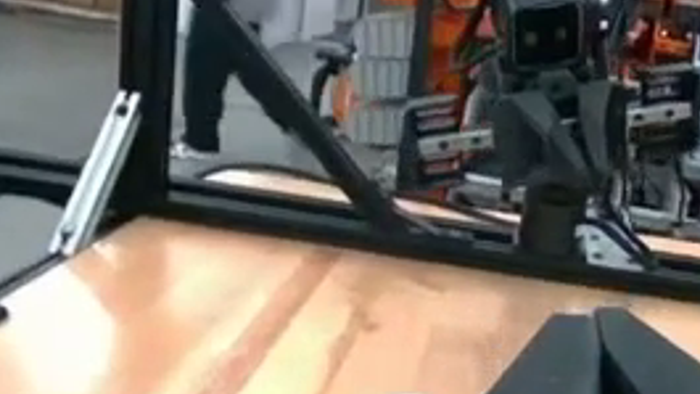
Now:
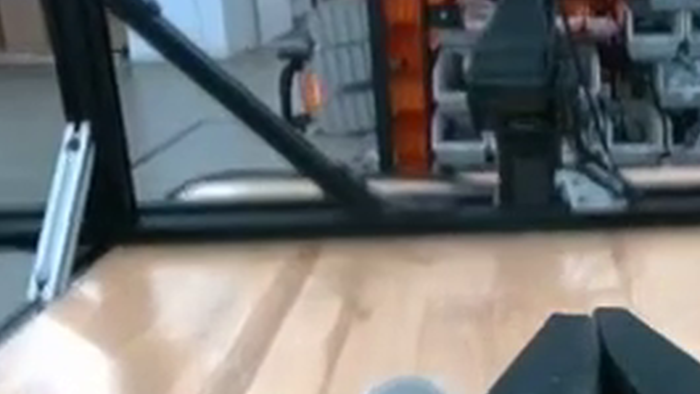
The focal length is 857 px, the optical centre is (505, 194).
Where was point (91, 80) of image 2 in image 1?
[151, 53]
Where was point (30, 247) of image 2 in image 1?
[54, 198]
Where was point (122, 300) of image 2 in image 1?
[139, 267]
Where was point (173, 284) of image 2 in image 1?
[190, 261]
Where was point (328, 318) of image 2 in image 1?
[337, 325]
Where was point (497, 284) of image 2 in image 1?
[504, 323]
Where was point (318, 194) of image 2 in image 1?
[344, 202]
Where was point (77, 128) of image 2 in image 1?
[128, 95]
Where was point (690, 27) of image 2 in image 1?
out of view
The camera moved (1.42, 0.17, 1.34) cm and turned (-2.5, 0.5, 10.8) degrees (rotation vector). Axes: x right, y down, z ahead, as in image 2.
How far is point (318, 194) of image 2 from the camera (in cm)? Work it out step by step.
In image 1: (344, 202)
Lens distortion: small
Corrected for the turn = (344, 202) rotated by (2.5, -0.5, -10.8) degrees = (337, 196)
Disparity in x = 337 - 318 = 19 px
Pixels from centre = 337 - 505 = -168 px
Depth = (focal length * move right - pixels from centre * move ahead) / disparity = (857 * 1.42 - (-168) * 1.34) / 19 = (1216.94 - (-225.12)) / 19 = 1442.06 / 19 = 75.9 cm
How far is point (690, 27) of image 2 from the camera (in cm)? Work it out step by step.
In image 1: out of view, so can't triangulate
Depth: about 216.5 cm
